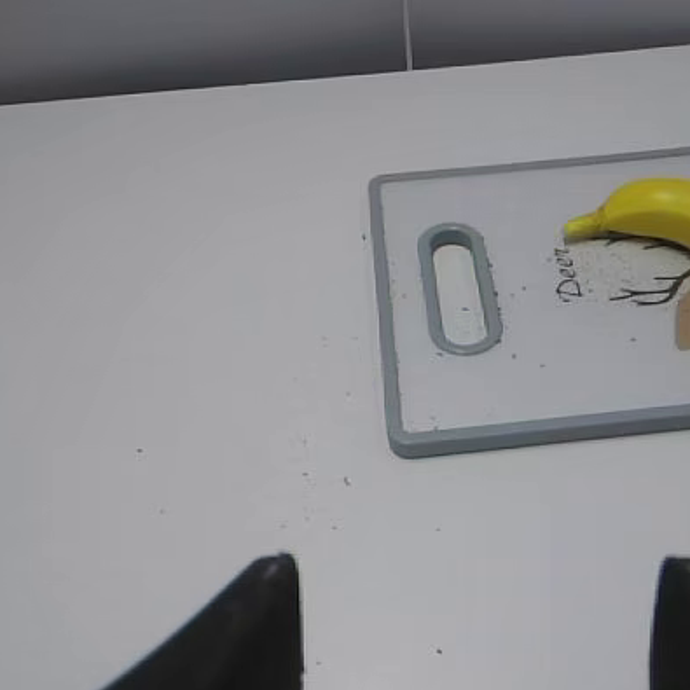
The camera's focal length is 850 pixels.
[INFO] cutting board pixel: (x=631, y=411)
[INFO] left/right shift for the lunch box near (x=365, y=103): No lunch box visible
